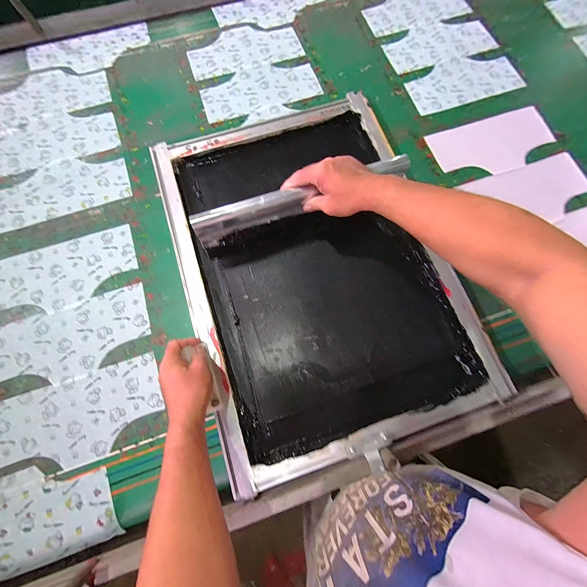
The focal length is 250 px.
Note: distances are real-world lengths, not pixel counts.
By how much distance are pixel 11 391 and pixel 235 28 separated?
1.080 metres

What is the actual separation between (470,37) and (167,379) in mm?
1217

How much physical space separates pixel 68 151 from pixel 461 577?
1.009 meters

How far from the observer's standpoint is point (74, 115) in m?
0.655

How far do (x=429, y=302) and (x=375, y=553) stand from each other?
41.8 centimetres

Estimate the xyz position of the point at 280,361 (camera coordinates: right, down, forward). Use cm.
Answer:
(-2.6, 13.6, 49.6)

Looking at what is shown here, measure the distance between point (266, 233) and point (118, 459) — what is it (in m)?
0.512

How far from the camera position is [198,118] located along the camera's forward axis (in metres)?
0.649

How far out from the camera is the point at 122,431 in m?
0.468

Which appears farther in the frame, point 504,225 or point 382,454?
point 382,454

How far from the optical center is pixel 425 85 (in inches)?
27.12

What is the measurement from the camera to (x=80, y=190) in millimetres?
594

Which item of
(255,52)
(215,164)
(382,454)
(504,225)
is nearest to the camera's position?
(504,225)

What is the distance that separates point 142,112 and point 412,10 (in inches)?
34.37

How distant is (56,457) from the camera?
454 millimetres

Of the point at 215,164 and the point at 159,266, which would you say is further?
the point at 215,164

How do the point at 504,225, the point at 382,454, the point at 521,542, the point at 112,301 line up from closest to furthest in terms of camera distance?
the point at 521,542 < the point at 504,225 < the point at 382,454 < the point at 112,301

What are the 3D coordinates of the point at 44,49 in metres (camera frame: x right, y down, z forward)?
(-0.725, -0.712, 0.726)

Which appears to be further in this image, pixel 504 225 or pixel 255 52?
pixel 255 52

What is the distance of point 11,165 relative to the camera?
613 millimetres

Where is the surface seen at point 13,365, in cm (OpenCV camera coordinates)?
(-55.7, 14.3, 49.5)

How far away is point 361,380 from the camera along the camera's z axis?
48.2 cm

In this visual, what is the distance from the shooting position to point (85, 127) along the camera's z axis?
64.7 cm
